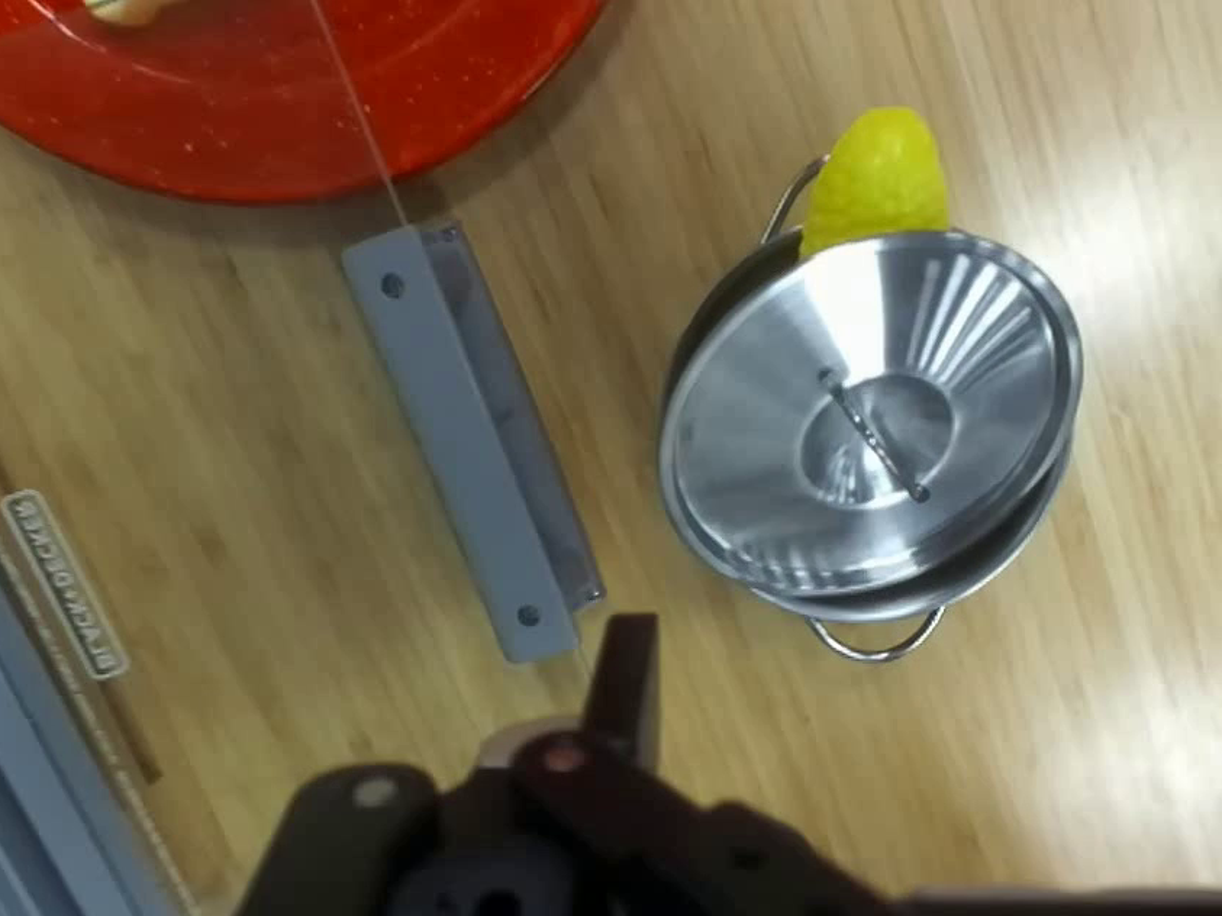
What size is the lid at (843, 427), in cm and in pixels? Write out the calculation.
Physical size ≈ 12.1 cm
Edge pixels: (674, 522), (1065, 304)
Apparent size = √((1065 - 674)² + (522 - 304)²) = 448 px
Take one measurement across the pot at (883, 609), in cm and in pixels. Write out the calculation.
Physical size ≈ 11.8 cm
Edge pixels: (750, 589), (989, 241)
Apparent size = √((989 - 750)² + (589 - 241)²) = 422 px
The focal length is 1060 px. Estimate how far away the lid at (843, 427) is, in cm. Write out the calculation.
Depth = focal length · physical size / apparent size = 1060 · 12.1 / 448 = 28.6 cm
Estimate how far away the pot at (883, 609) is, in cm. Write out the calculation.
Depth = focal length · physical size / apparent size = 1060 · 11.8 / 422 = 29.6 cm
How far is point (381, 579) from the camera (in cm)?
39.1
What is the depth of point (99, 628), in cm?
34.0
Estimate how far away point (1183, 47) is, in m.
0.339
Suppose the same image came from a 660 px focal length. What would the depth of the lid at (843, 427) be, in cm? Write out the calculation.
Depth = focal length · physical size / apparent size = 660 · 12.1 / 448 = 17.8 cm
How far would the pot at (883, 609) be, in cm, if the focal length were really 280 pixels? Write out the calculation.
Depth = focal length · physical size / apparent size = 280 · 11.8 / 422 = 7.8 cm
